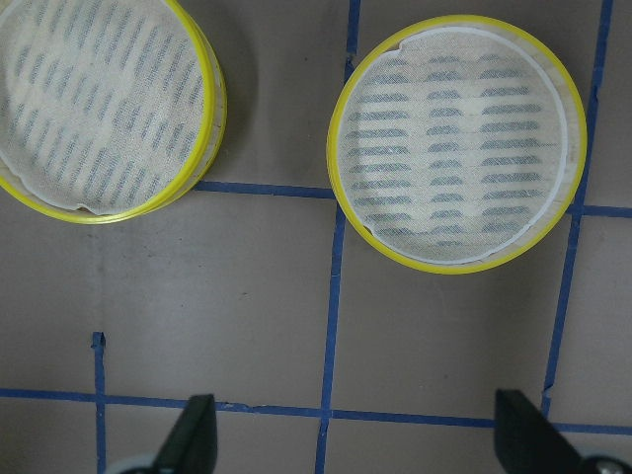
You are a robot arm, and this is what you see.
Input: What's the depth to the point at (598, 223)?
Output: 18.2 inches or so.
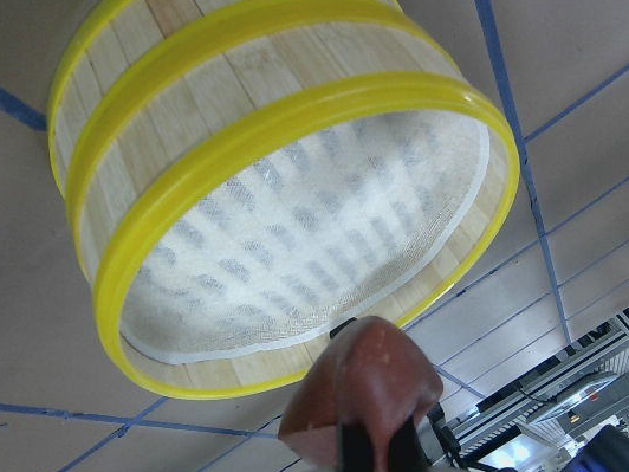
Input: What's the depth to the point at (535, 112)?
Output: 18.5 inches or so.
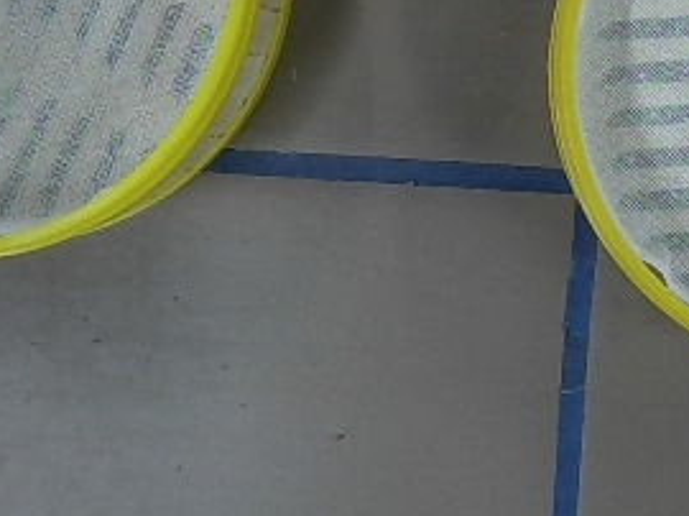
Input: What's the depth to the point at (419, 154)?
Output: 18.4 inches or so.
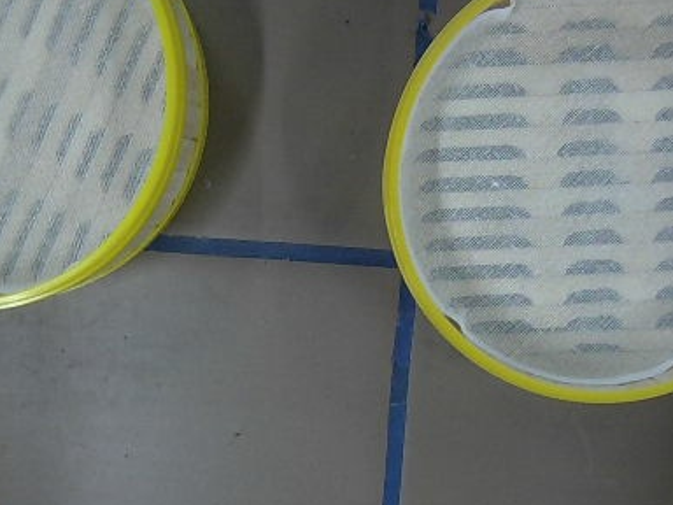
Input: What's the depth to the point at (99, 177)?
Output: 17.4 inches or so.
